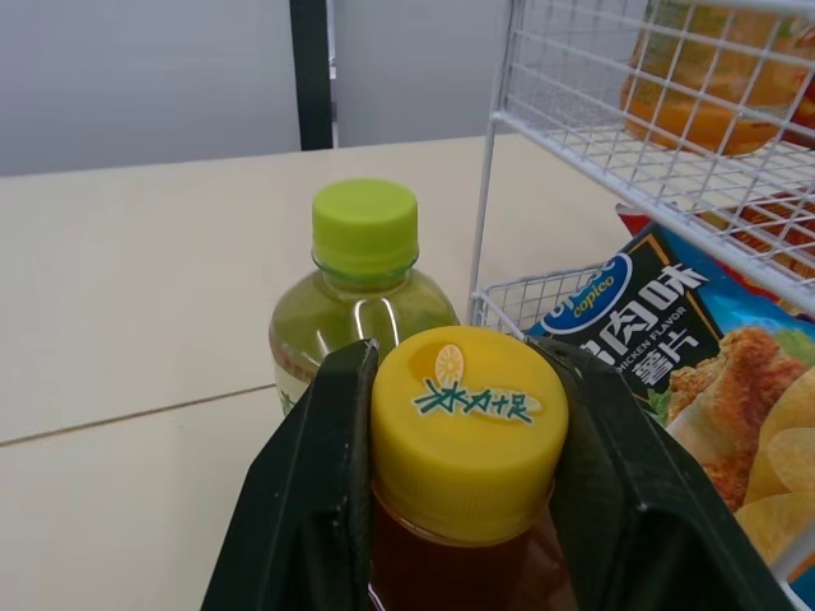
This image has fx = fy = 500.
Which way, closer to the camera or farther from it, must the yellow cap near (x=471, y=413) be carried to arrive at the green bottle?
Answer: farther
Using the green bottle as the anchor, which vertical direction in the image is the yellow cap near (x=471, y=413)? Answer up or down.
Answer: down
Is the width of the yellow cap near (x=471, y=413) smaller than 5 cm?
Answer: yes
